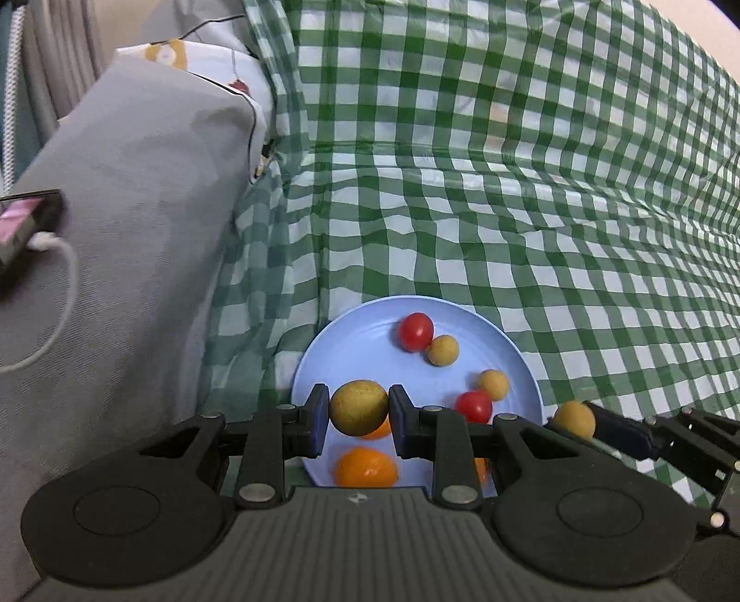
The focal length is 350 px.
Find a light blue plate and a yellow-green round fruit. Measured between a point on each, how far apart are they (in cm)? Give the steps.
Light blue plate: pixel (358, 346), depth ≈ 27.5 cm
Yellow-green round fruit: pixel (358, 406), depth ≈ 13.3 cm
Offset across the image ≈ 0.9 cm
Depth offset = 27.5 - 13.3 = 14.2 cm
Straight-line distance = √(offset across the image² + depth offset²) = √(0.9² + 14.2²) = 14.2 cm
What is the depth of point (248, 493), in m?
0.059
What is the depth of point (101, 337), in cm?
14.6
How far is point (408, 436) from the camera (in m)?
0.099
